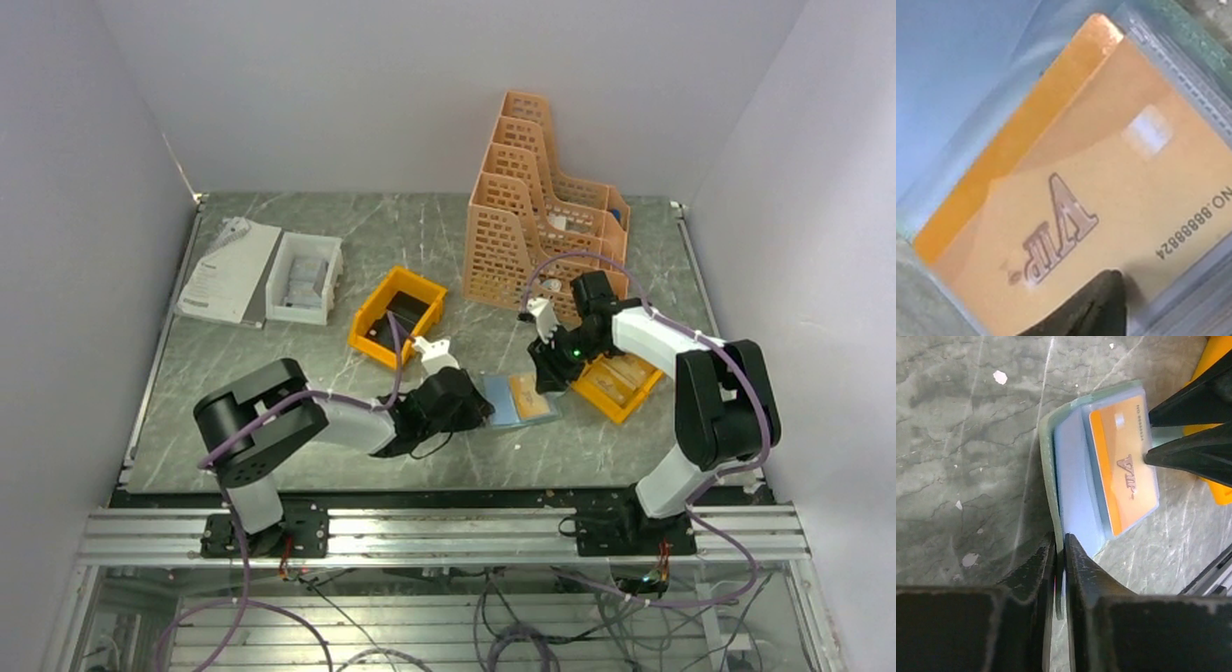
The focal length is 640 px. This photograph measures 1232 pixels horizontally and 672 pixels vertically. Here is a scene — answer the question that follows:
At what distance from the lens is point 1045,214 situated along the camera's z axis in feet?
0.52

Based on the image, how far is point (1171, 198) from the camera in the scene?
0.14 m

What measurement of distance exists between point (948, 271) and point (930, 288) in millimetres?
32

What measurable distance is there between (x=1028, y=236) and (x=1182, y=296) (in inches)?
1.62

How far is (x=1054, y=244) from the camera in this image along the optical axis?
0.16 metres

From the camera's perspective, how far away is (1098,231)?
0.506ft

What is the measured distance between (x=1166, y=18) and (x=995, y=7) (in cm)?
4.2

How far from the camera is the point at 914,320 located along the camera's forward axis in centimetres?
21.6

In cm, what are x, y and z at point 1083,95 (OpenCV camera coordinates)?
(0.5, -1.7, 15.0)

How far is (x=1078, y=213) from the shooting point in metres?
0.15

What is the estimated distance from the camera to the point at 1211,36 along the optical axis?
0.15 metres

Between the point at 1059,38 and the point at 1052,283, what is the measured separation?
60mm

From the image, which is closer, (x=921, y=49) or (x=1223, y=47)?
(x=1223, y=47)

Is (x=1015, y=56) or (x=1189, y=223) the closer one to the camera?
(x=1189, y=223)

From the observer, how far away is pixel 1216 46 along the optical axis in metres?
0.14

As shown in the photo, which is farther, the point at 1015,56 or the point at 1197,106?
the point at 1015,56

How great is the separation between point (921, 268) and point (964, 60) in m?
0.07

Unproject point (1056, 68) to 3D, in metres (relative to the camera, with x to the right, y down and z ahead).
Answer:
(-0.001, -0.023, 0.152)

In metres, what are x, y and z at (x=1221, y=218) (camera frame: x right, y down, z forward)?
(0.035, 0.011, 0.140)

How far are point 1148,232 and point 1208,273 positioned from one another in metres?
0.02

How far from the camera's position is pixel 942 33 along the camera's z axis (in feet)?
0.57
